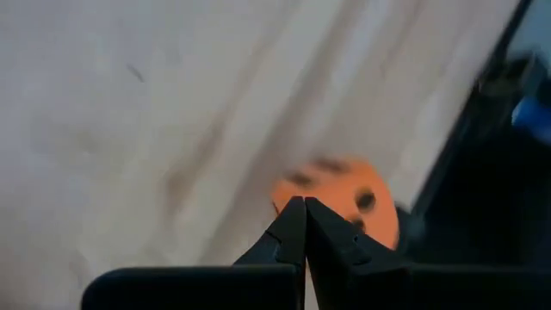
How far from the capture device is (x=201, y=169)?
244 mm

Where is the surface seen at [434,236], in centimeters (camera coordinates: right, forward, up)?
(18.3, 32.4, -9.2)

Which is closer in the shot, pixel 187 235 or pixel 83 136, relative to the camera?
pixel 83 136

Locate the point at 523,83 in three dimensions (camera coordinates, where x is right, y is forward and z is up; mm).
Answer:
(246, 276, 74)

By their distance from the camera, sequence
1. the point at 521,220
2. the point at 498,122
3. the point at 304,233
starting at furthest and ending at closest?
the point at 521,220 → the point at 498,122 → the point at 304,233

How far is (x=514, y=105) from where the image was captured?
281 millimetres

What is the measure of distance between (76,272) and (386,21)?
1.191 ft

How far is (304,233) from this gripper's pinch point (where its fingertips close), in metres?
0.034

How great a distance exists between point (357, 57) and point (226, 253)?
228mm

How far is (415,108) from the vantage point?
0.300 metres

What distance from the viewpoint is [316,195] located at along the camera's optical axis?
19.2cm

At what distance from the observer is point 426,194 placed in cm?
31.6

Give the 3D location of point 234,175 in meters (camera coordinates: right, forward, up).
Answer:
(-0.039, 0.253, -0.015)

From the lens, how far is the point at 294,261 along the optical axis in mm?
61

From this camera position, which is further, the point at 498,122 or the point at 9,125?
the point at 498,122

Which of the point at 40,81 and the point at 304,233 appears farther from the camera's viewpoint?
the point at 40,81

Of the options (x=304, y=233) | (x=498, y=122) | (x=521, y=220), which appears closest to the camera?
(x=304, y=233)

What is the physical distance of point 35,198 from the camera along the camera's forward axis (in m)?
0.212

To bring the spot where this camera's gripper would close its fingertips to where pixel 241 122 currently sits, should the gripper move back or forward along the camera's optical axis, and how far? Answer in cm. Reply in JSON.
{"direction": "forward", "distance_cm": 14.0}

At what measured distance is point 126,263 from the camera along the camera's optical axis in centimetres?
23.4

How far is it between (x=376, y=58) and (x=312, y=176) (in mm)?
148

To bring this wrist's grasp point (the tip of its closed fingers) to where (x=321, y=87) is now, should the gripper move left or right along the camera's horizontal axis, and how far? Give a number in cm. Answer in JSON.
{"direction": "right", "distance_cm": 3.2}

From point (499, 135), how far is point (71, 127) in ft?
1.359

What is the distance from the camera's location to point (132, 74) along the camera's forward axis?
222 millimetres

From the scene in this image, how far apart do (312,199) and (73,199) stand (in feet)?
0.686

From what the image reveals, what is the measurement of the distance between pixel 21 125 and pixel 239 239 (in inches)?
7.59

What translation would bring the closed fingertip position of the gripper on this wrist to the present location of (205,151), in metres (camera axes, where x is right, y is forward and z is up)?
(-0.073, 0.134, 0.024)
